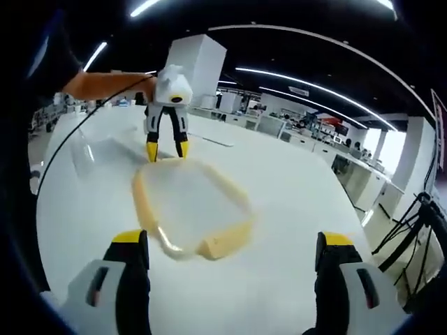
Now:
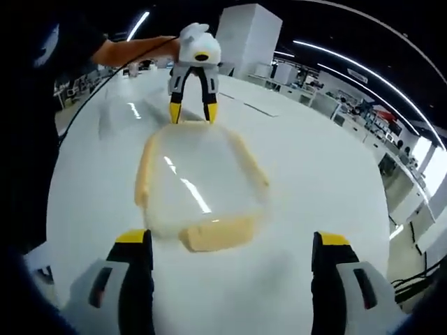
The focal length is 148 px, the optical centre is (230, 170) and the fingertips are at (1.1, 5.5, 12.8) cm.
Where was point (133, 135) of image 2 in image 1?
[115, 175]
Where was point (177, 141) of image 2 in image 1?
[161, 177]
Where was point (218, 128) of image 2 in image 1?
[191, 162]
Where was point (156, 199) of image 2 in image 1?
[166, 225]
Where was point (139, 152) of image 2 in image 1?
[128, 190]
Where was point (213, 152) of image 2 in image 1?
[196, 183]
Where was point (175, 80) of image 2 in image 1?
[151, 120]
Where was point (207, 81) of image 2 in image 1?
[178, 120]
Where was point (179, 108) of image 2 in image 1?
[156, 147]
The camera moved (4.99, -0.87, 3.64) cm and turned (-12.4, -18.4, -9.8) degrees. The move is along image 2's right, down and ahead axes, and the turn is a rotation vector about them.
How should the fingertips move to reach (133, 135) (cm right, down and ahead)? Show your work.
Same point in image 1: (115, 175)
Lens distortion: too large to triangulate
Depth ≈ 21.9 cm
Right of the camera ≈ -17.7 cm
Down from the camera ≈ -6.2 cm
From the fingertips = (right, down, depth) - fingertips = (-17.7, -6.2, 21.9) - (1.1, 5.5, 12.8) = (-18.8, -11.7, 9.1) cm
Between the fingers? no
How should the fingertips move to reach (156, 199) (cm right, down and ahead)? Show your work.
Same point in image 1: (166, 225)
Lens distortion: significant, but it mostly cancels in the depth
With the camera's turn undone = (166, 225) rotated by (12.4, 18.4, 9.8) degrees = (214, 181)
Shift in x = 214 - 156 = 58 px
Pixels from centre = 214 - 230 = -16 px
Depth = (focal length * move right - pixels from centre * move ahead) / shift = (148 * 4.99 - (-16) * 3.64) / 58 = (738.52 - (-58.24)) / 58 = 796.76 / 58 = 13.7 cm
Right of the camera ≈ -7.7 cm
Down from the camera ≈ 3.0 cm
From the fingertips = (right, down, depth) - fingertips = (-7.7, 3.0, 13.7) - (1.1, 5.5, 12.8) = (-8.8, -2.5, 0.9) cm
Between the fingers? no
